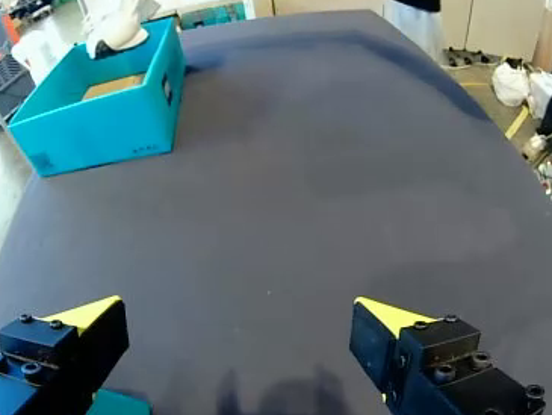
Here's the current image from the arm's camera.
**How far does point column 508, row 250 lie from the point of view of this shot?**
~36.4 centimeters

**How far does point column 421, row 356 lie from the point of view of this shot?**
~7.2 centimeters

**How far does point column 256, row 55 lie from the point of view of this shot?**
~75.7 centimeters

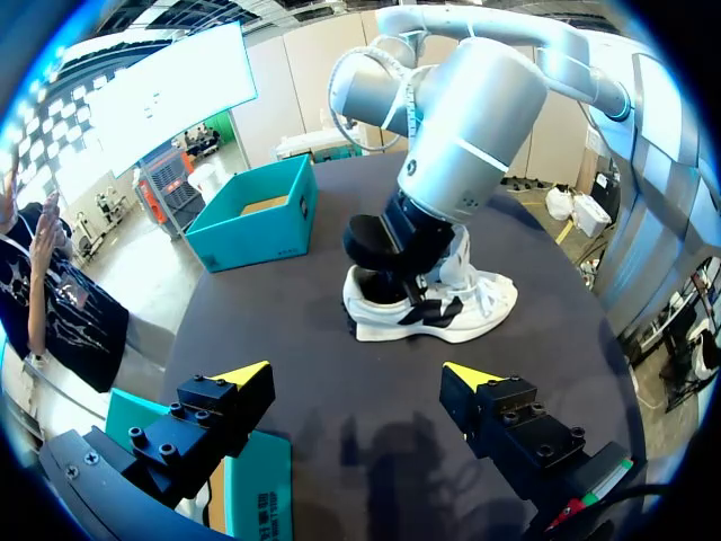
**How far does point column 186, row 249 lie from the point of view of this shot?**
~236.6 centimeters

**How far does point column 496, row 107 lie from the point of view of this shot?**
~13.5 centimeters

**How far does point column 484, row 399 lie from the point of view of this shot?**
~6.4 centimeters

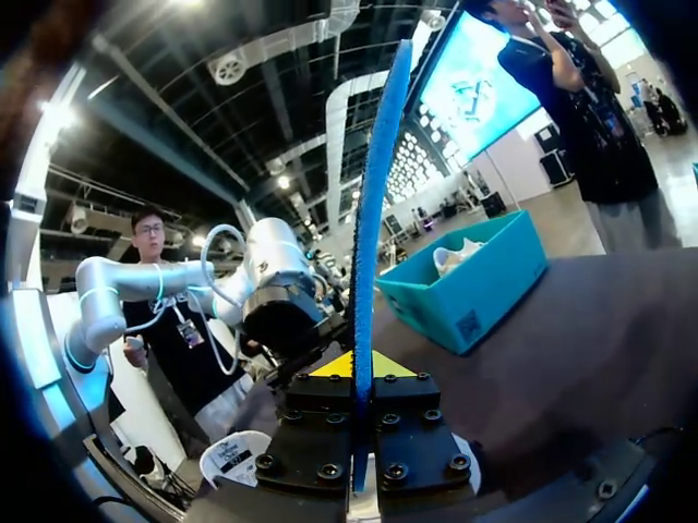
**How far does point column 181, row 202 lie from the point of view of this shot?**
~476.8 centimeters

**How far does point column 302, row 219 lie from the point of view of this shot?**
~772.6 centimeters

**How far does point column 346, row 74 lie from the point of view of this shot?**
~413.5 centimeters

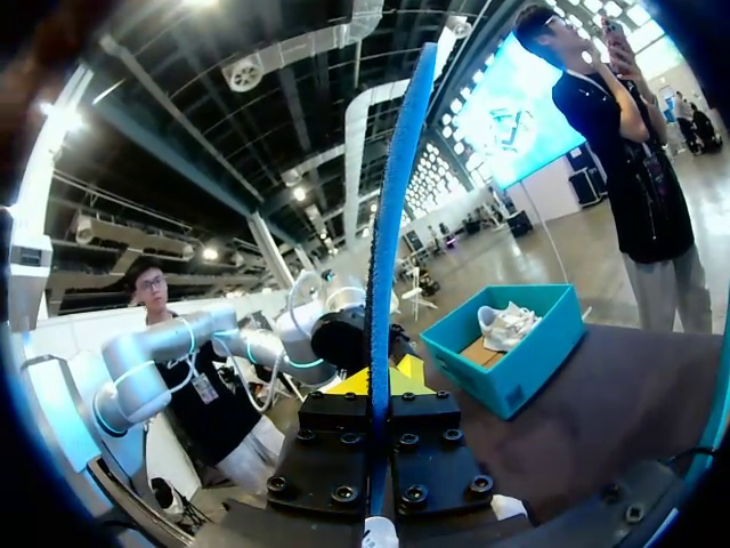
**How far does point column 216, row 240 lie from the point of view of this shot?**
~609.6 centimeters

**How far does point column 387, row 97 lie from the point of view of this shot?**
~458.8 centimeters

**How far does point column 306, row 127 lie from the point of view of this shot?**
~485.5 centimeters

